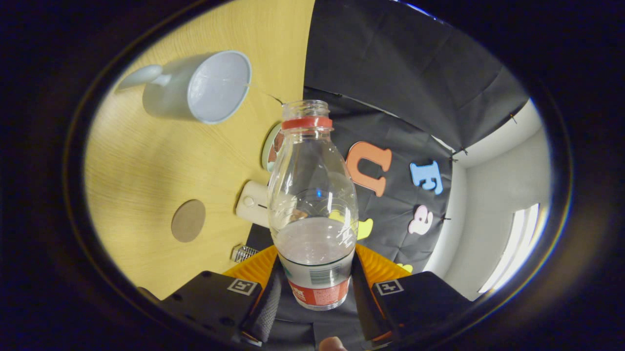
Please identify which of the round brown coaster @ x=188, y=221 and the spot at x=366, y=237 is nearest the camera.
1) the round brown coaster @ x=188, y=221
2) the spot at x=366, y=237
1
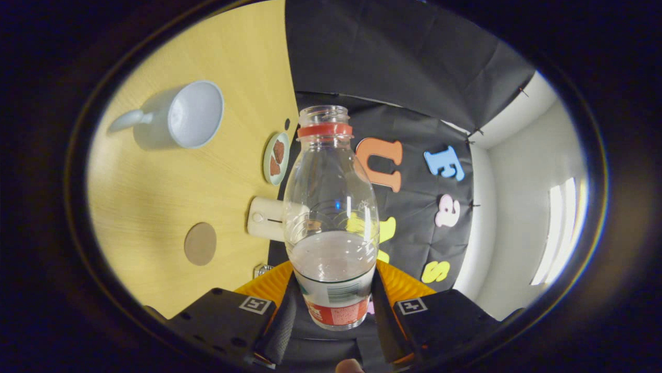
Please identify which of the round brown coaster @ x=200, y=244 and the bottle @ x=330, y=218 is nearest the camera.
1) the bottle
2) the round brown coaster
1
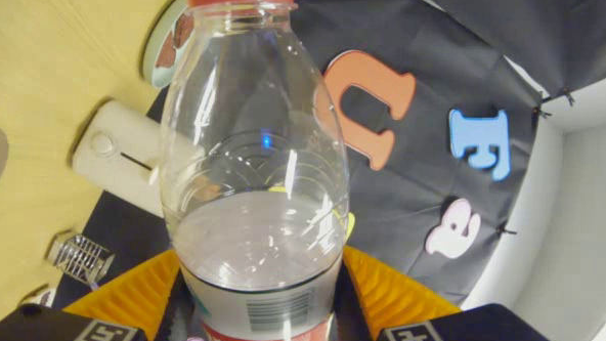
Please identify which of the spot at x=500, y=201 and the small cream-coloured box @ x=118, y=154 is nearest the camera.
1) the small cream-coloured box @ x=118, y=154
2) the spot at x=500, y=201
1
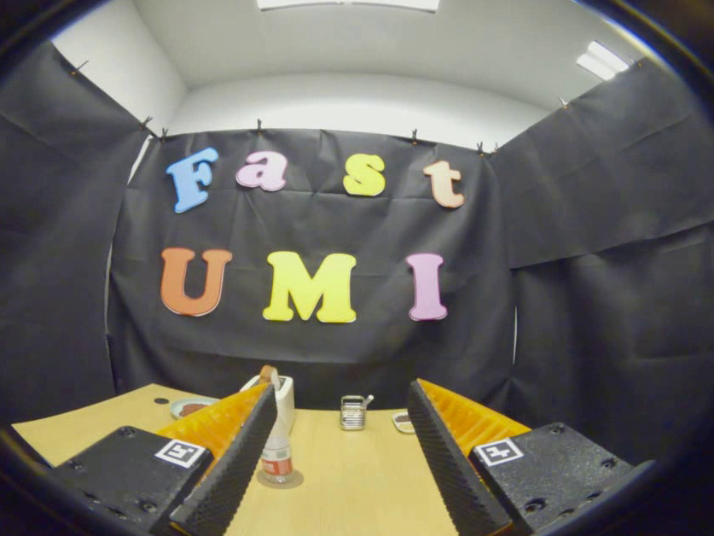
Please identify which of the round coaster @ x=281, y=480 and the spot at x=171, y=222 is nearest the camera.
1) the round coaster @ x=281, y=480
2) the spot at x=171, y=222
1
